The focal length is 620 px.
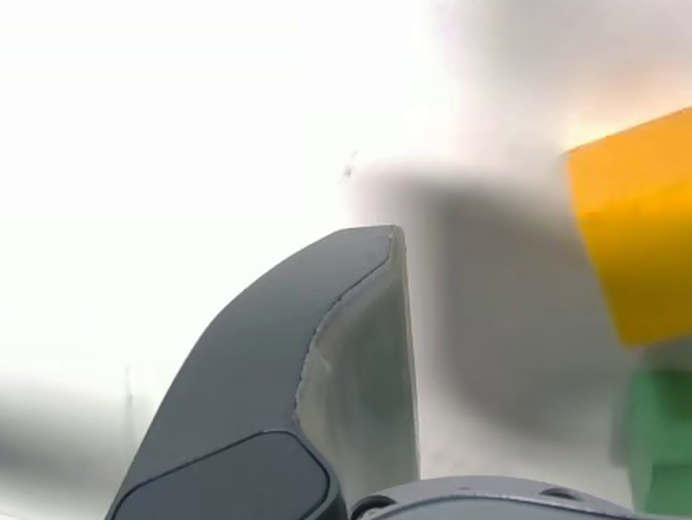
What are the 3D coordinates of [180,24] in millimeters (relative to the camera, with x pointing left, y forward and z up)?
(45, 178, 64)

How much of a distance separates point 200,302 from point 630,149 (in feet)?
0.49

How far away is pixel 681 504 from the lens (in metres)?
0.17

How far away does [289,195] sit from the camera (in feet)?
0.65

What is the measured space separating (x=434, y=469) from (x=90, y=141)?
0.17 meters

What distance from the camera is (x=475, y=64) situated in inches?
6.44

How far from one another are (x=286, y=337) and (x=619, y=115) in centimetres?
11.8

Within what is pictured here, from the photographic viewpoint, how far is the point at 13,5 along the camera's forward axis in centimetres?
18.7

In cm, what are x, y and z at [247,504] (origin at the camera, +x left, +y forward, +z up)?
(1.1, 6.7, -2.6)

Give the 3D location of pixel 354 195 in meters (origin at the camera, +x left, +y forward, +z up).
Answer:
(-0.003, 0.191, 0.019)

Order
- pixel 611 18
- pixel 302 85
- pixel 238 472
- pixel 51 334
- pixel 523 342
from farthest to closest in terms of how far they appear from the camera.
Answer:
pixel 51 334, pixel 523 342, pixel 302 85, pixel 611 18, pixel 238 472

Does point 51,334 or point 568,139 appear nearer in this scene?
point 568,139

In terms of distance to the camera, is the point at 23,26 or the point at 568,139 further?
the point at 23,26

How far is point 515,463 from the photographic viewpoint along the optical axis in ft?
0.76

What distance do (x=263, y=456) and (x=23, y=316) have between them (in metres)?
0.21

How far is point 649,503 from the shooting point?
0.17 m

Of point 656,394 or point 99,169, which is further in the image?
point 99,169

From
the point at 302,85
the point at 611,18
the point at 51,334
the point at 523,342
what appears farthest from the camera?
the point at 51,334

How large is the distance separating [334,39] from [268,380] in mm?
115

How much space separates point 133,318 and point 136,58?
97mm

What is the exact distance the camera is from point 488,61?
16.2 centimetres

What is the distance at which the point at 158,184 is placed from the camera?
0.20 meters

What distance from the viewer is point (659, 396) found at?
186mm
